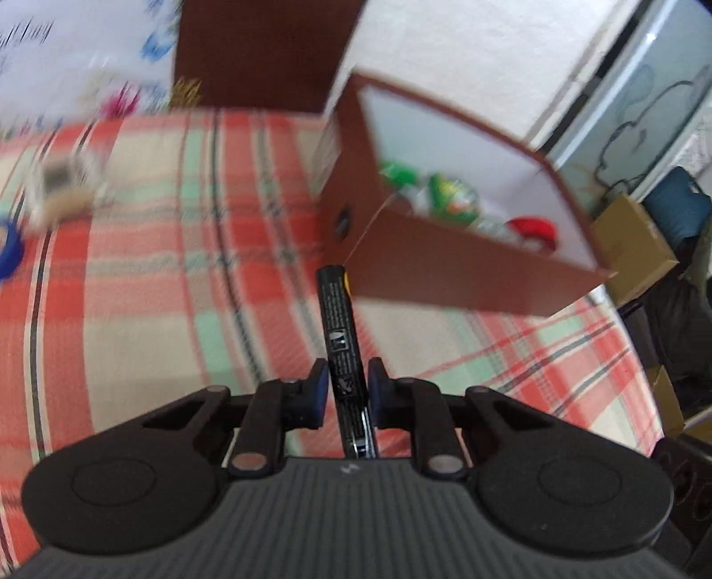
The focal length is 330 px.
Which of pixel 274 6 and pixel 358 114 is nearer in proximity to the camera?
pixel 358 114

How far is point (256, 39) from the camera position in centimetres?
28.6

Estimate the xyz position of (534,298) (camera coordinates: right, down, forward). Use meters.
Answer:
(0.183, 0.010, 0.285)

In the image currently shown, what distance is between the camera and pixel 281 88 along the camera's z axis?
0.354m

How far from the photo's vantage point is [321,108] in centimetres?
39.6

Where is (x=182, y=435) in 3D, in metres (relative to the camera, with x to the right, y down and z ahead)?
(-0.038, 0.034, 0.065)

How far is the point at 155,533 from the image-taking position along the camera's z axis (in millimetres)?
36

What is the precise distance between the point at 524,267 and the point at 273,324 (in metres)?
0.188

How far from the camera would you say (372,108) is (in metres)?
0.290

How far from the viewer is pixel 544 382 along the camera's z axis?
0.279 metres

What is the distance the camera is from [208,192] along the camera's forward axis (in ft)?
0.860

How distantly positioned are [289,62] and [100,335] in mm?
349

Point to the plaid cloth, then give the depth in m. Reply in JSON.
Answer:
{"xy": [134, 276], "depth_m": 0.199}

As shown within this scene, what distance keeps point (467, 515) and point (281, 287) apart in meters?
0.210

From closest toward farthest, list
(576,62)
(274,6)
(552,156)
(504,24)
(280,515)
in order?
(280,515) < (274,6) < (504,24) < (576,62) < (552,156)

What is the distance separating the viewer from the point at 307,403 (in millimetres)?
95

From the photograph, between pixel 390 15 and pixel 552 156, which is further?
pixel 552 156

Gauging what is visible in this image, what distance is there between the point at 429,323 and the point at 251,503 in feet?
0.785
